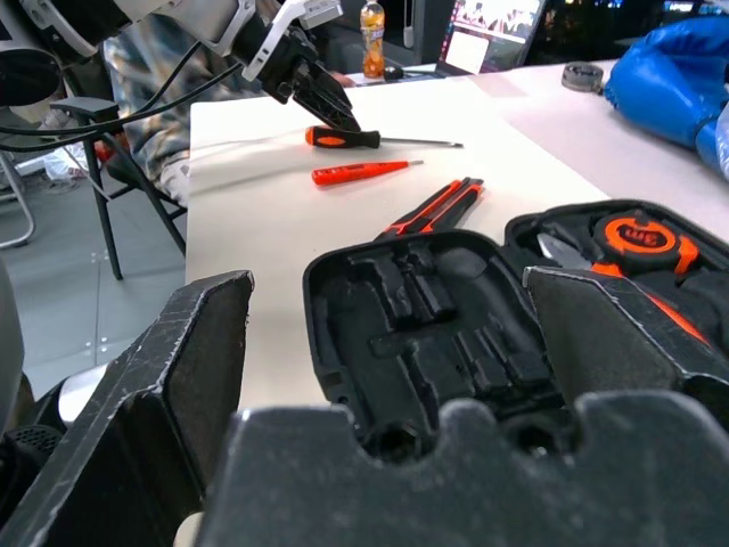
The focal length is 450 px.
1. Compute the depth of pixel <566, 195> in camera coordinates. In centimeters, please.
About 42 cm.
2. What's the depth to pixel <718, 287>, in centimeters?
Looks like 28 cm.
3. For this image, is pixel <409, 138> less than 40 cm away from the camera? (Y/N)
N
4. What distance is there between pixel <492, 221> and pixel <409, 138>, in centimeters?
About 19 cm, straight-line.
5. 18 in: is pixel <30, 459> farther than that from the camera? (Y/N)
N
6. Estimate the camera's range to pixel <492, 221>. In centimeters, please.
Looks like 39 cm.
